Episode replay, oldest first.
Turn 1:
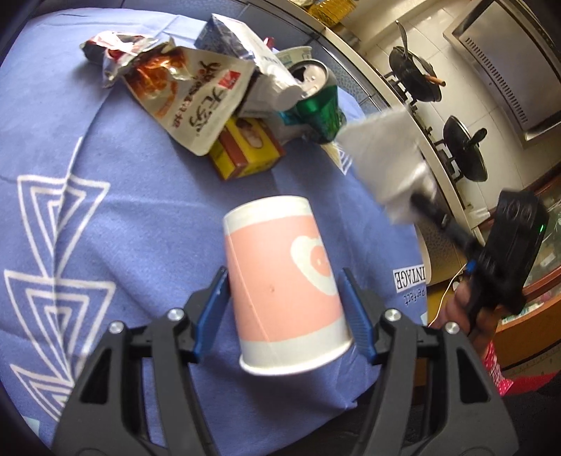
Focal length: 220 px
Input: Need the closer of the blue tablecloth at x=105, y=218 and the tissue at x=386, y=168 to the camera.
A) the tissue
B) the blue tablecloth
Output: B) the blue tablecloth
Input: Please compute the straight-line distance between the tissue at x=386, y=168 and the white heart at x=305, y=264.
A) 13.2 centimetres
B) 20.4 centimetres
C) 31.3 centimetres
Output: A) 13.2 centimetres
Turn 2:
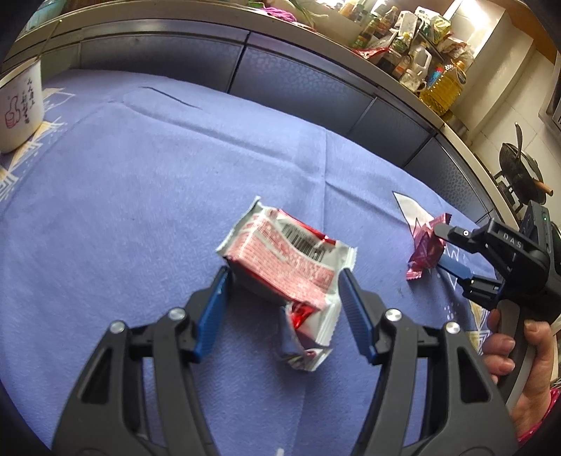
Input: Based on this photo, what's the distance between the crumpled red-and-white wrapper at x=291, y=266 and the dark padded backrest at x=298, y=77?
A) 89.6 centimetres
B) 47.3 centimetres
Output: B) 47.3 centimetres
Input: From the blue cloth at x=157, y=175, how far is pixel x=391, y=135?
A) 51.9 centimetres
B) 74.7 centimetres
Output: B) 74.7 centimetres
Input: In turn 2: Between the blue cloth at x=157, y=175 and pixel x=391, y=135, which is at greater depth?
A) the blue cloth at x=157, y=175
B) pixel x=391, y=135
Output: B) pixel x=391, y=135
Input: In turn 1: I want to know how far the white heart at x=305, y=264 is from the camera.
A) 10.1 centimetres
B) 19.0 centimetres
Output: A) 10.1 centimetres
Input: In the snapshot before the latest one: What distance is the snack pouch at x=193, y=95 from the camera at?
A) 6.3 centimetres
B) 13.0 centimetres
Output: B) 13.0 centimetres
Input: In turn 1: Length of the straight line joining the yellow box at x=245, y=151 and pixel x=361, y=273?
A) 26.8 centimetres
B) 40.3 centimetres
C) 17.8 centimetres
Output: C) 17.8 centimetres
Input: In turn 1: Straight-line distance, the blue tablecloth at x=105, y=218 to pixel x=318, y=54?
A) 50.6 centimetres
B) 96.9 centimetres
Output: B) 96.9 centimetres
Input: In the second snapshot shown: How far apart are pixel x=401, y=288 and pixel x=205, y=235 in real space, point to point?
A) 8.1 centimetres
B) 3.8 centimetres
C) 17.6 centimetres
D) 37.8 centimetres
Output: C) 17.6 centimetres
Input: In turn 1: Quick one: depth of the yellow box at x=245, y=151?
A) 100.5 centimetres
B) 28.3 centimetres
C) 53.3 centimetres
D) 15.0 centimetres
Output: D) 15.0 centimetres
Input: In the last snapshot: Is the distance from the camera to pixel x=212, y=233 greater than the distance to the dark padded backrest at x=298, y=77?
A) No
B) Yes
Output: A) No
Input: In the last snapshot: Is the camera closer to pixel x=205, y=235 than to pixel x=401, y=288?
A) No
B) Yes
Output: B) Yes
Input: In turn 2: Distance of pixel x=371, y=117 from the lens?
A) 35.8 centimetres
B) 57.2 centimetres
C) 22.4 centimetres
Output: B) 57.2 centimetres
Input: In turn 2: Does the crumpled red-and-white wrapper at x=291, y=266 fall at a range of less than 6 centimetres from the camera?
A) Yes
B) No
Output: B) No
